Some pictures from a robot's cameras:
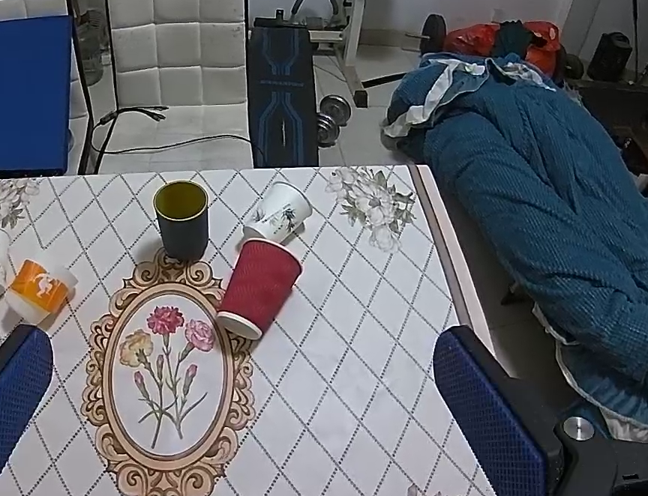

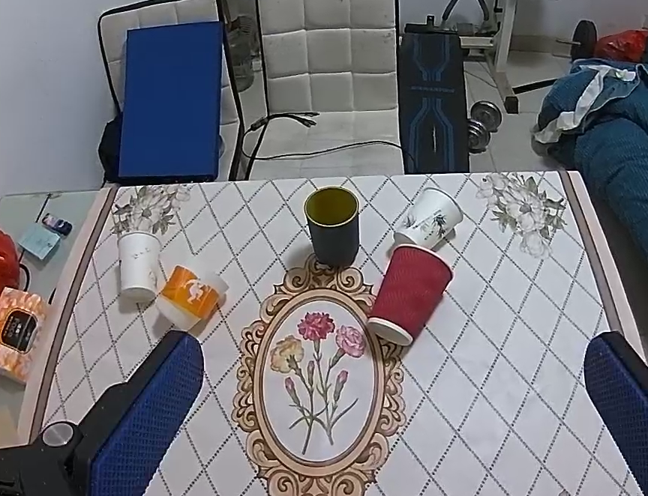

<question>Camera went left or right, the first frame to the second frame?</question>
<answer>Left</answer>
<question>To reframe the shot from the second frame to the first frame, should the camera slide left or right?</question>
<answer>Right</answer>
